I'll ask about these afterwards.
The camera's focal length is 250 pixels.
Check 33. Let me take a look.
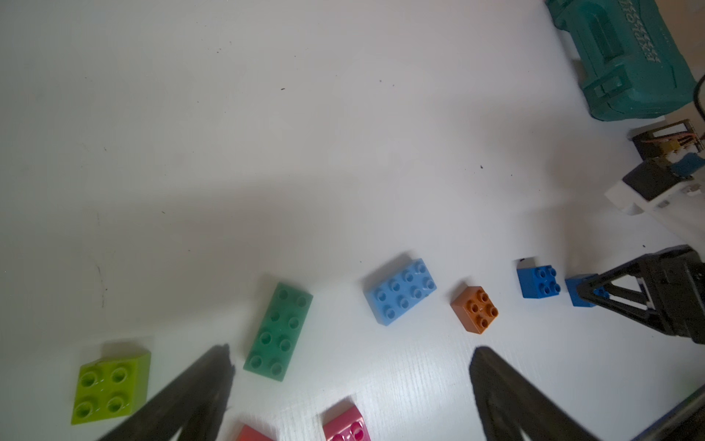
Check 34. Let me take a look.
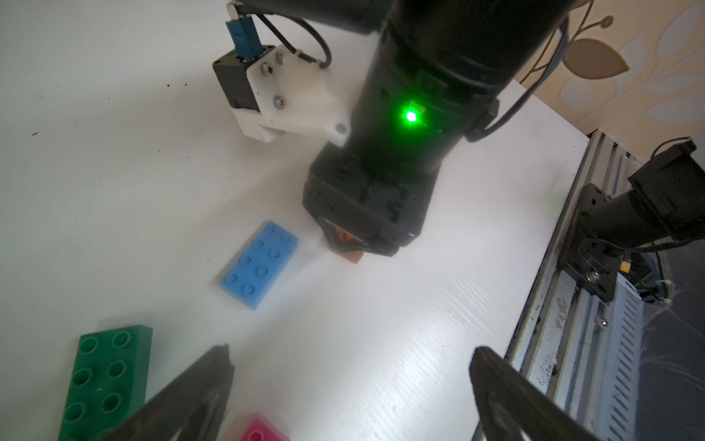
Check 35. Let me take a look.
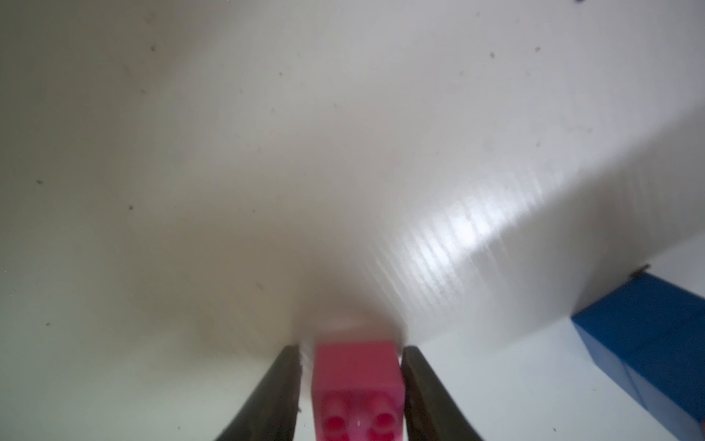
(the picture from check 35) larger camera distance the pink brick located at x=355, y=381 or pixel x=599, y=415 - pixel x=599, y=415
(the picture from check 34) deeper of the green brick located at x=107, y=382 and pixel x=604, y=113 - pixel x=604, y=113
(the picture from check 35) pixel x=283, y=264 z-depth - 8cm
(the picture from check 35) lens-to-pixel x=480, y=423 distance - 11cm
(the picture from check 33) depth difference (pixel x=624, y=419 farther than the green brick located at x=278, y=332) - 8cm
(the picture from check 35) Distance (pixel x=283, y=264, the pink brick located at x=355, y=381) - 4cm
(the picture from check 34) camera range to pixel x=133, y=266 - 19cm
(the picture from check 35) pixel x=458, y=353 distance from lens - 10cm
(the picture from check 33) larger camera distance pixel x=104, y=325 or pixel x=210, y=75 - pixel x=210, y=75
